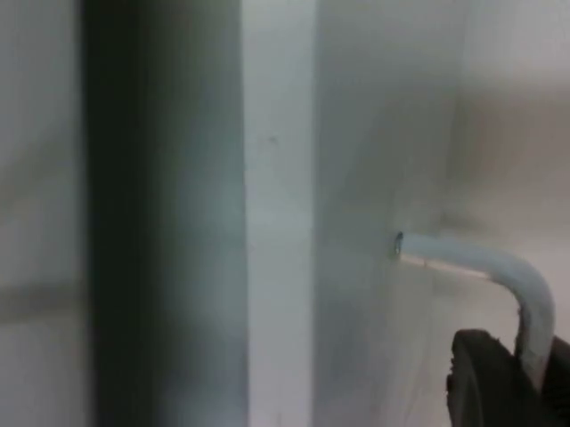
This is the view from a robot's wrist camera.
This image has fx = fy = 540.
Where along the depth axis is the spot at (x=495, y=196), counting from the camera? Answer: approximately 148 millimetres
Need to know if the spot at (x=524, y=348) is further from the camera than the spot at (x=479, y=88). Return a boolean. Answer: false
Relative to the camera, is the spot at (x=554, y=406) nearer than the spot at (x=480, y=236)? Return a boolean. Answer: true
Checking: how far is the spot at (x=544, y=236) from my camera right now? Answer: approximately 144 millimetres
